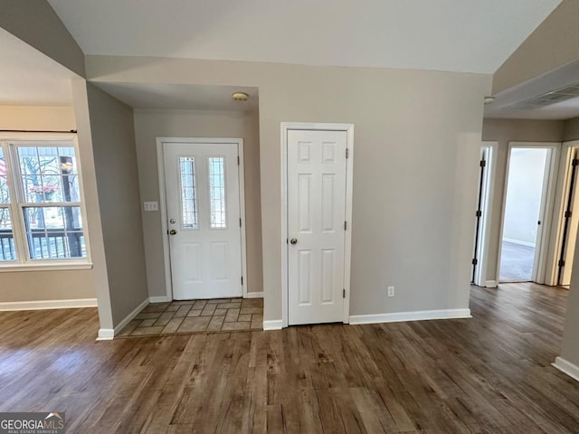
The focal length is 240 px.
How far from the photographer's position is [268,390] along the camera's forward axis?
1.79 meters

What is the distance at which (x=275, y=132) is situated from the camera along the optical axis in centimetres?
234

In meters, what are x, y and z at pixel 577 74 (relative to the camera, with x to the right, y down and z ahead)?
(2.40, -1.19, 2.01)

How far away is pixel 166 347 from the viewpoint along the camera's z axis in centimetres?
229

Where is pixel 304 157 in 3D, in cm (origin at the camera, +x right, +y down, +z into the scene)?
(15, -59, 242)

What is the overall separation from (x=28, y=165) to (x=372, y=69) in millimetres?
4020

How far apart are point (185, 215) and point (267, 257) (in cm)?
137

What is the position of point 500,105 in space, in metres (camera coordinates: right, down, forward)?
(2.45, -1.30, 2.81)

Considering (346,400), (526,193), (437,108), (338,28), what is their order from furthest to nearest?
(526,193), (437,108), (338,28), (346,400)

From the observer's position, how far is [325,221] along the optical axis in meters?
2.52

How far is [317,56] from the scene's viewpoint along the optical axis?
7.31 ft

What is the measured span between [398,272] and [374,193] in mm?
929

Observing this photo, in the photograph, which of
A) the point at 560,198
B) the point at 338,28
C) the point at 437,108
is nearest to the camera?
the point at 338,28

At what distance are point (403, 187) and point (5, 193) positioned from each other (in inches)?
179

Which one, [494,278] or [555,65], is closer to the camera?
[555,65]

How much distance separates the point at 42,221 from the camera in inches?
116

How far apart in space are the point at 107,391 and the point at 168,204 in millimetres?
1951

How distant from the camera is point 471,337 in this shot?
242 centimetres

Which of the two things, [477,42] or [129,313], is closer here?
[477,42]

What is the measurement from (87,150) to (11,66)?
2.37 feet

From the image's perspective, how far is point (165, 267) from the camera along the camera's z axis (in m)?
3.17

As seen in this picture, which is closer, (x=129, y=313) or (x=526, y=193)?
(x=129, y=313)

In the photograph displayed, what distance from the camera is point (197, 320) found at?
2.74 meters
